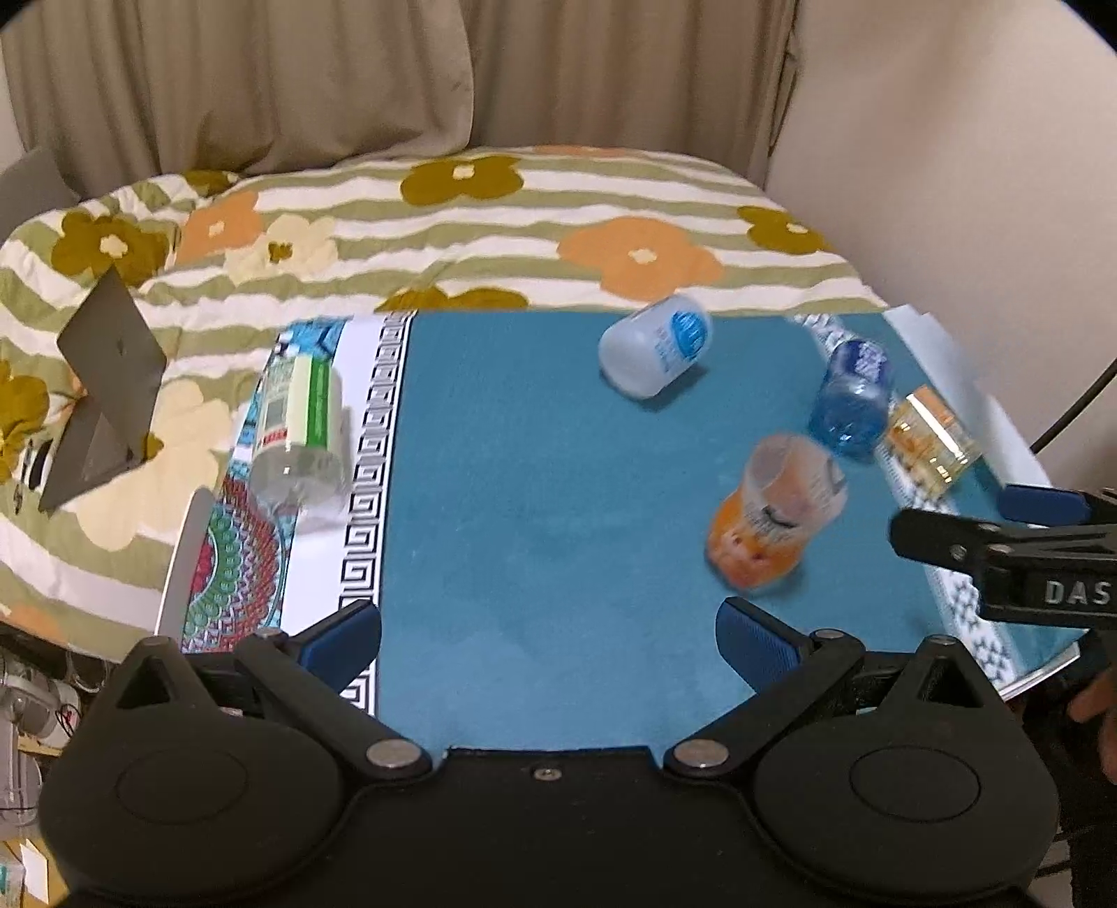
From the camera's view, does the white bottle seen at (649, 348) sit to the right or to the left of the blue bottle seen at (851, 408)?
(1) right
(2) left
(2)
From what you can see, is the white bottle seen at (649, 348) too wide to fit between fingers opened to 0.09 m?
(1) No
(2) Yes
(1)
